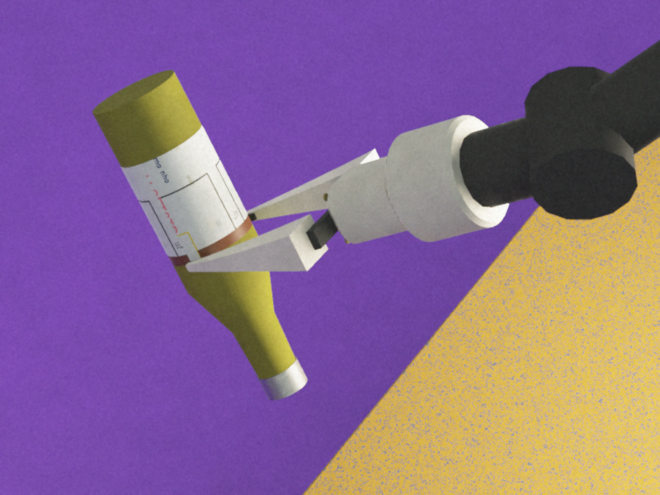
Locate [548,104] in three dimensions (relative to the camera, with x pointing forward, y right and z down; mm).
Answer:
(1204, 127, -83)

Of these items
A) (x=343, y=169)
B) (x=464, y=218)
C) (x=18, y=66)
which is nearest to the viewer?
(x=464, y=218)

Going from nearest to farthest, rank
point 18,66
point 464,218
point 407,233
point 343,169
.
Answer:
point 464,218 < point 343,169 < point 407,233 < point 18,66

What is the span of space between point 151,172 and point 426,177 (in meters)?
0.201

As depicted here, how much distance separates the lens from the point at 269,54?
2.916 metres

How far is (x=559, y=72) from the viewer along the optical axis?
3.986ft

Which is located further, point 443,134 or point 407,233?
point 407,233

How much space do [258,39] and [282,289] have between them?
0.463 meters

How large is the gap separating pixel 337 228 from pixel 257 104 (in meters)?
1.565

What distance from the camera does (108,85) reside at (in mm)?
2872

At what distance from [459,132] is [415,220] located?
6.0 centimetres

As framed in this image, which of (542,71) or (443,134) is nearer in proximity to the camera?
(443,134)

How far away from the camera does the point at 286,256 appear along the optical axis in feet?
4.204

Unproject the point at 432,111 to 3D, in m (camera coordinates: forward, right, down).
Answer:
(2.844, 0.141, -0.187)

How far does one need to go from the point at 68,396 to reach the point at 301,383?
1.157 metres

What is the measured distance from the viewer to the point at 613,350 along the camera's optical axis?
1.787 metres

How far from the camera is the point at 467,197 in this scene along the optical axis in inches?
48.72

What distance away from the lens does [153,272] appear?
2650mm

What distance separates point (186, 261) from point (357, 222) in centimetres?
13.7

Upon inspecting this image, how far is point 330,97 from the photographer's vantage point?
2860 mm

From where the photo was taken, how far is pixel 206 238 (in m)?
1.352

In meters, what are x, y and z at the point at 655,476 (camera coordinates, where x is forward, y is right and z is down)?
(1.701, 0.268, 0.188)

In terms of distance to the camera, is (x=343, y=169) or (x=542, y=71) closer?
(x=343, y=169)
